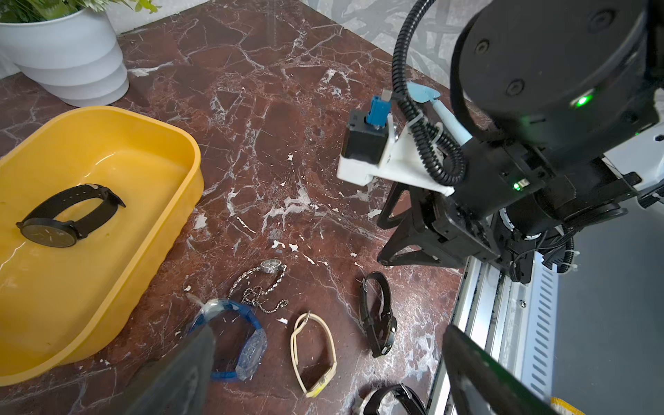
Input: Compute the offset of the green light from the fingertips (where they meet when closed) in the camera frame, x right, y up, z backward, in cm.
Output: (9.4, 8.7, 0.8)
